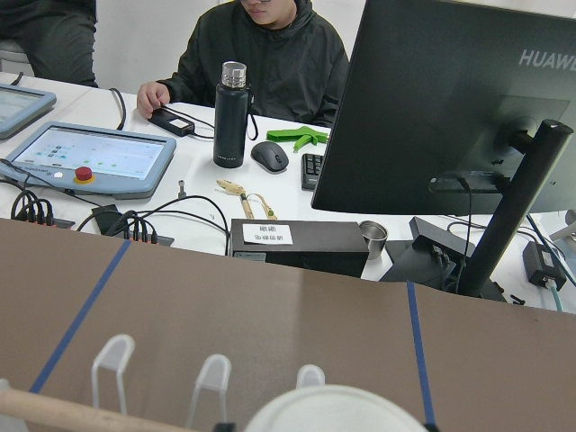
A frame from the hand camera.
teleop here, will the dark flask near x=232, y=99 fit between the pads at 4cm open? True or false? False
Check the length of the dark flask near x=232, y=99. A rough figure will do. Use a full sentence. Judging from the image, the dark flask near x=232, y=99 is about 23cm long.
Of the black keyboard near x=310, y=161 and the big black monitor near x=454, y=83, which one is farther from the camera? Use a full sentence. Depth comparison of the big black monitor near x=454, y=83 and the black keyboard near x=310, y=161: the farther is the black keyboard.
